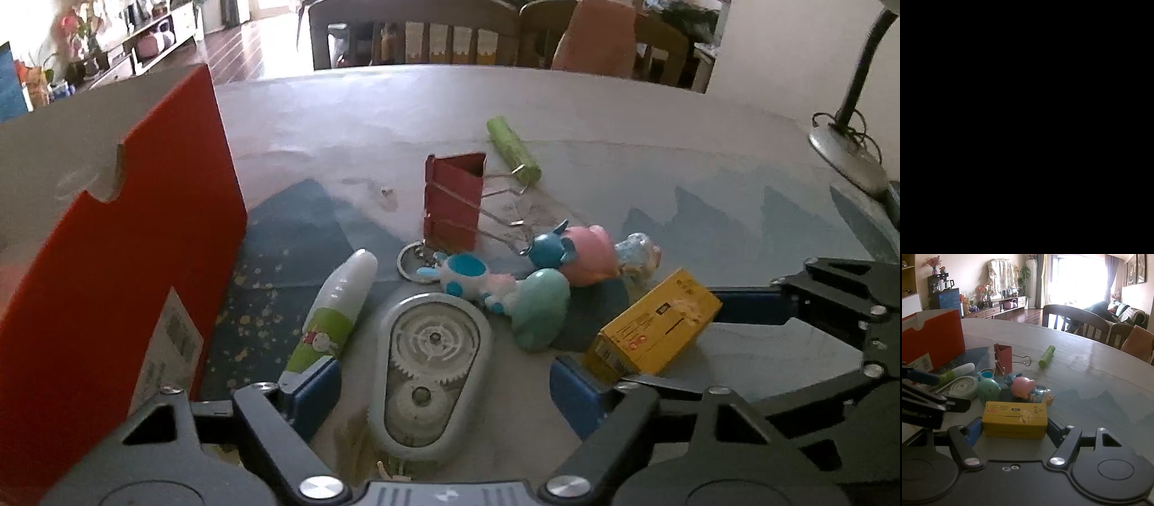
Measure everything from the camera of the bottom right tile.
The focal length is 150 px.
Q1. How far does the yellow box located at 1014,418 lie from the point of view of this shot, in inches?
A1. 5.2 in

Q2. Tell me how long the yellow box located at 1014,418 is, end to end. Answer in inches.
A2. 2.4 in

